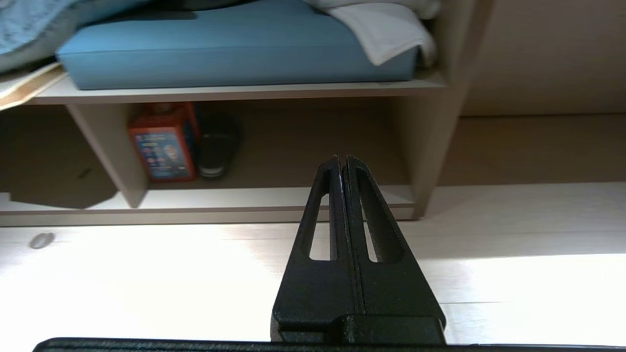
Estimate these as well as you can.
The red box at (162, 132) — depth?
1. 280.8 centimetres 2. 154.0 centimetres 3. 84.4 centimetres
3
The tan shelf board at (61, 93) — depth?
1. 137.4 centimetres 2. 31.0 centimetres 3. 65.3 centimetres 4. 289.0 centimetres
3
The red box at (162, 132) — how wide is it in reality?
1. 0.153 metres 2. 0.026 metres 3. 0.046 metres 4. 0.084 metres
1
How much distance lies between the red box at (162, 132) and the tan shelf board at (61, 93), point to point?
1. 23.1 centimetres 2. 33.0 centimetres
1
